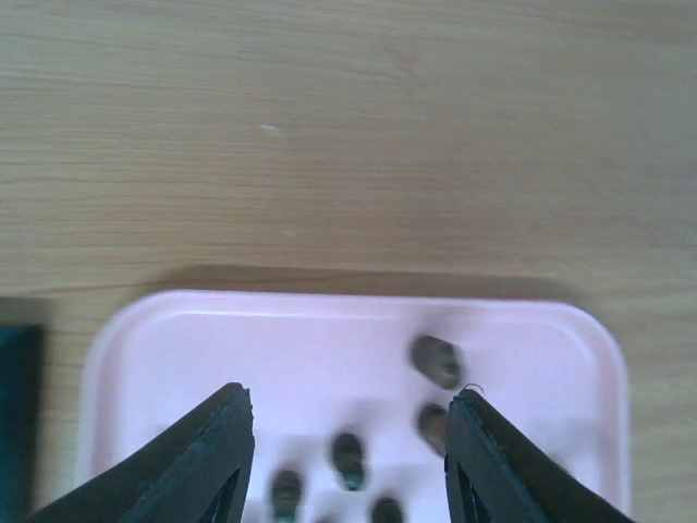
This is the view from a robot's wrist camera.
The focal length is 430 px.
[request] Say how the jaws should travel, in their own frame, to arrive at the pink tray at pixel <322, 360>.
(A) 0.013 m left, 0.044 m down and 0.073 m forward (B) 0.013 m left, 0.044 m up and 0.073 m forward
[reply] A
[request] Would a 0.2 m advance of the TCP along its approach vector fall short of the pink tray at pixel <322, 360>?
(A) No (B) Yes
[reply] A
